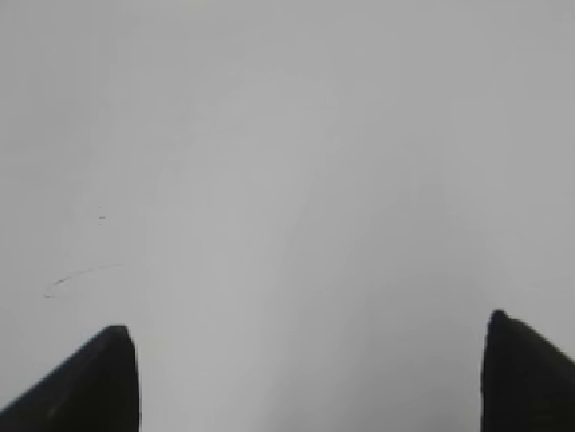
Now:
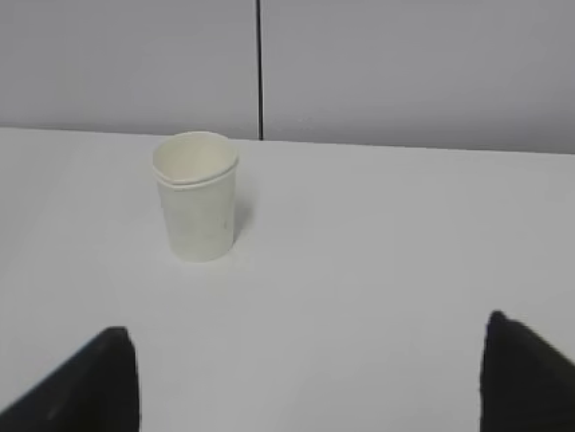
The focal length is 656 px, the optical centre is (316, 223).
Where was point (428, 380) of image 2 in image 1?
[436, 105]
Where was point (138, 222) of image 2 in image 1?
out of view
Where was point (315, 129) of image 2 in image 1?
out of view
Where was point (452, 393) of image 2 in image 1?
[459, 116]
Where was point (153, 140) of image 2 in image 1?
out of view
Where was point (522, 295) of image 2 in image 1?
[539, 17]
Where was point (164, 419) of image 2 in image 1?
[175, 146]
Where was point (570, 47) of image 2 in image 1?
out of view
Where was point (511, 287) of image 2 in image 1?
[528, 9]
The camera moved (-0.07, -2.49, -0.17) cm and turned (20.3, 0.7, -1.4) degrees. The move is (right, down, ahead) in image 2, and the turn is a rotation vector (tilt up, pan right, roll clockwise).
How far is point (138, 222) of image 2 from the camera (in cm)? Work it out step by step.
Match in image 1: out of view, so can't triangulate
Depth ≈ 59.4 cm
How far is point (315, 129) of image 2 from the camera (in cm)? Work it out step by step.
Match in image 1: out of view, so can't triangulate
Depth ≈ 73.2 cm
